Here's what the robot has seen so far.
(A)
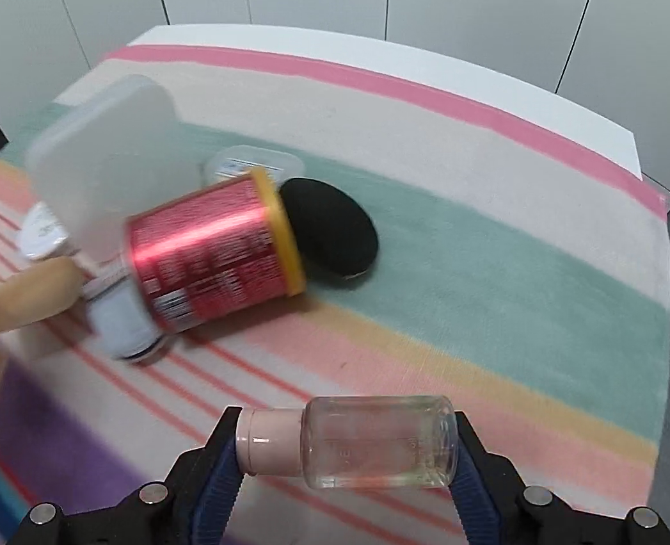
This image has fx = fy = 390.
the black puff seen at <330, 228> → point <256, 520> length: 12.6cm
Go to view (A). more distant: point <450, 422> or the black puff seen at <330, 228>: the black puff seen at <330, 228>
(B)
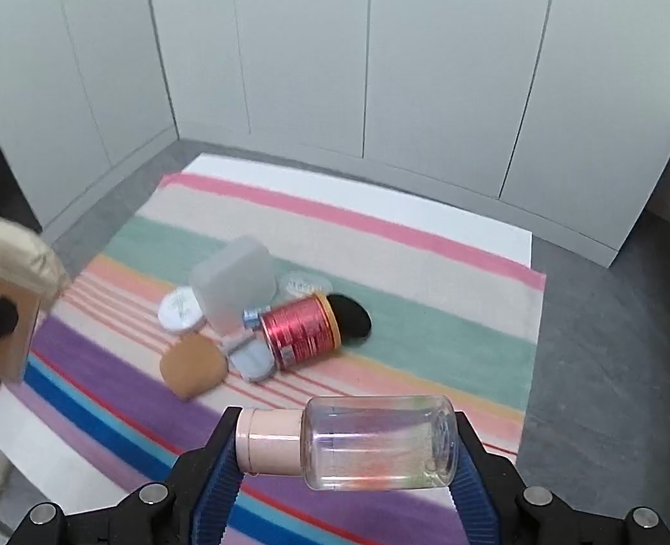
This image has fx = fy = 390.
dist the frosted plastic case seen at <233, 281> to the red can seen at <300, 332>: 8.2cm
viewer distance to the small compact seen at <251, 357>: 35.8cm
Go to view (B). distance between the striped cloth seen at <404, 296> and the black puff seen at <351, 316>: 7.6cm
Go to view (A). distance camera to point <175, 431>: 14.7cm
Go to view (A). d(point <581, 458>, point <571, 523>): 10.5cm
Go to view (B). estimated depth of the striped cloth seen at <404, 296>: 42.6cm
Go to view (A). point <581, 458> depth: 13.5cm
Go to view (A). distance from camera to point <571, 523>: 5.6cm
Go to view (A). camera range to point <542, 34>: 70.3cm
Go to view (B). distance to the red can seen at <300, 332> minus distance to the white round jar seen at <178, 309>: -5.6cm
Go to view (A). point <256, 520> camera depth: 12.8cm
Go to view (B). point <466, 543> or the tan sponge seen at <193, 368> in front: point <466, 543>
